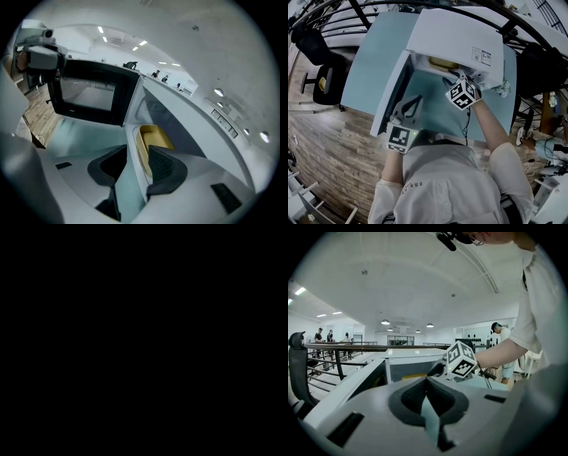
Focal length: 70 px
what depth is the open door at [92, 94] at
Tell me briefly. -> 20.4 cm or so.
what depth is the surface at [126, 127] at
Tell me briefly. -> 30.3 cm or so.
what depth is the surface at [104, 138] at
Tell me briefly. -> 25.6 cm or so.
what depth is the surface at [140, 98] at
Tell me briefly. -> 22.8 cm or so.
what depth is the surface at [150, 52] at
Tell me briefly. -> 388.9 cm or so.
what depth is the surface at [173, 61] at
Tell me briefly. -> 394.0 cm or so.
